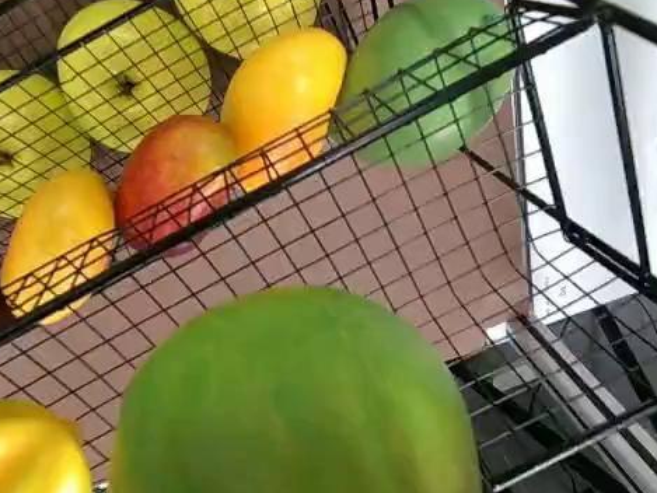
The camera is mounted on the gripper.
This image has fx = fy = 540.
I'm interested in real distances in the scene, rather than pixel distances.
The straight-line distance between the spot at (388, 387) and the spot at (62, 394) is 23 inches.
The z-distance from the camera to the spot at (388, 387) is 4 inches.
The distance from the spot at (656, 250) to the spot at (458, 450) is 27 inches.
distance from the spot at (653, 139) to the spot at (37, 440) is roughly 26 inches
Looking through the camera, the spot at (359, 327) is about 4 inches away.
